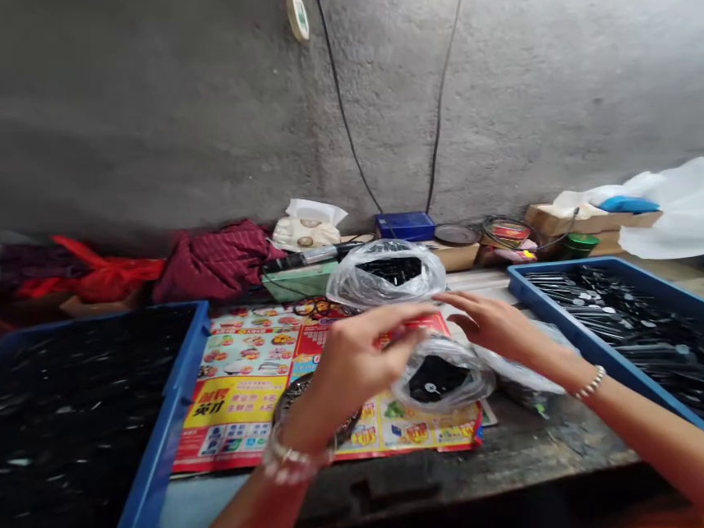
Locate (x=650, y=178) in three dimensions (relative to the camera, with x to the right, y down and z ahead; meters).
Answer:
(0.809, -0.309, 0.605)

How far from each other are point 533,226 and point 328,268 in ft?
1.900

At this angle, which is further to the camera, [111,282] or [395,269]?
[111,282]

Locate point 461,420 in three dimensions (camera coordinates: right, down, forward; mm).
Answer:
(152, 288, 355)

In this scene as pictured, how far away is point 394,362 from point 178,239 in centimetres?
54.3

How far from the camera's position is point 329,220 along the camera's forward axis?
2.078 feet

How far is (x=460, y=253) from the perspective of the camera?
0.614 meters

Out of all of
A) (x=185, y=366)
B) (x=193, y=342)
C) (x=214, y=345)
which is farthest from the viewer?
(x=214, y=345)

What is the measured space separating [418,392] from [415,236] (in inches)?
16.55

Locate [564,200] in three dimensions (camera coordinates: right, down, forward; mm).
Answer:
(543, -217, 598)

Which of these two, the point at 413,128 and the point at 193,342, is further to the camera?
the point at 413,128

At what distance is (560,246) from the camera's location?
24.98 inches

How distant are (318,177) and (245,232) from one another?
22.6cm

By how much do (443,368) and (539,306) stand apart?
10.73 inches

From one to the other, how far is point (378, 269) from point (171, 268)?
393 mm

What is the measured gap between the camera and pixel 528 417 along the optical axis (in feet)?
1.154

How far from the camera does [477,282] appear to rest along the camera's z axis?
1.990 feet

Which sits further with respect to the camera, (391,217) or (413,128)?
(391,217)

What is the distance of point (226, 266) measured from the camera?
0.515 metres

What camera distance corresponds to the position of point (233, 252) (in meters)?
0.528

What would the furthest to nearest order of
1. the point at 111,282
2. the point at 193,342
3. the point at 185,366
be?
the point at 111,282
the point at 193,342
the point at 185,366

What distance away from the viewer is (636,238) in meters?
0.610

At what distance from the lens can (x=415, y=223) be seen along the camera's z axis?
612mm
